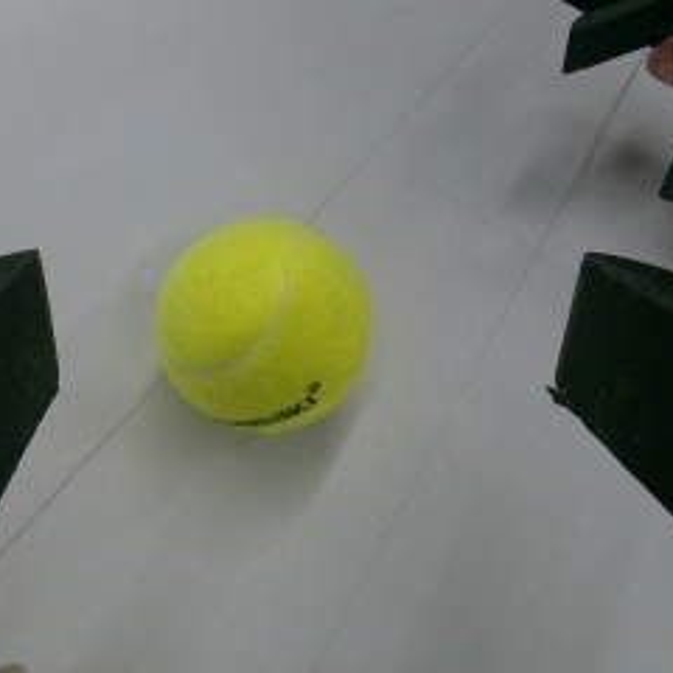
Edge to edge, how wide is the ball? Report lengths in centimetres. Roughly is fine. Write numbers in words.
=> six centimetres
